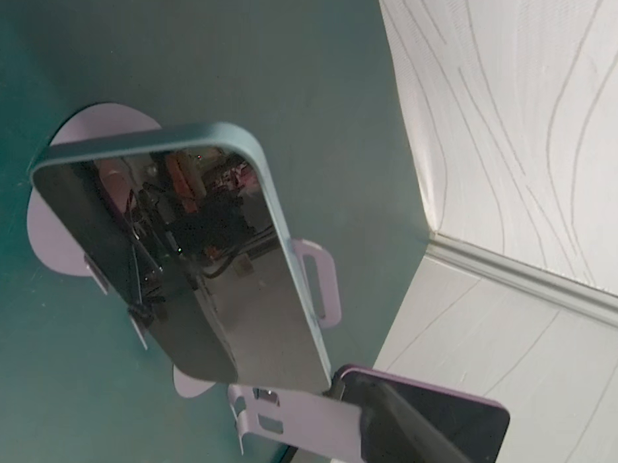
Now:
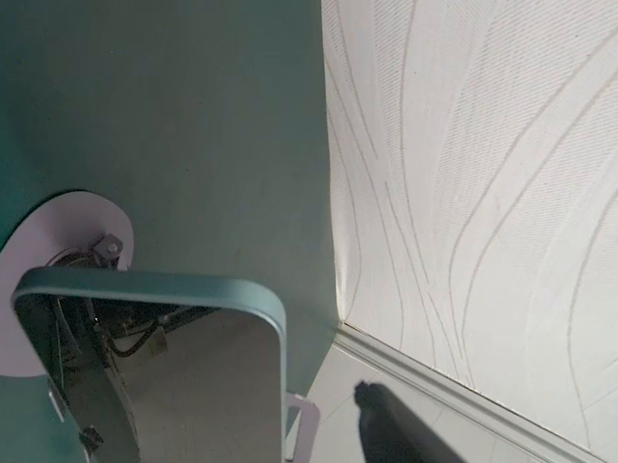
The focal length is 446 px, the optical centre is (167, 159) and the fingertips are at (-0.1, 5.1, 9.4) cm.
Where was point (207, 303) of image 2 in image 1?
[187, 144]
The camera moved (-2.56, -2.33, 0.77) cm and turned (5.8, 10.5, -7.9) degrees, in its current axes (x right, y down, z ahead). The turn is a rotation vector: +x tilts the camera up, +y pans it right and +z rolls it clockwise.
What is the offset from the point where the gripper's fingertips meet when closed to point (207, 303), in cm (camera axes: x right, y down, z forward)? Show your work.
Same point in image 1: (187, 144)
Lens distortion: small, but non-square pixels can throw off triangulation
Estimated depth ~ 10.0 cm
Right of the camera ~ 0.9 cm
Down from the camera ~ 3.0 cm
Offset = (right, down, depth) - fingertips = (0.9, 3.0, 10.0) - (-0.1, 5.1, 9.4) = (1.0, -2.1, 0.6) cm
Is that point where the fingertips would close? maybe
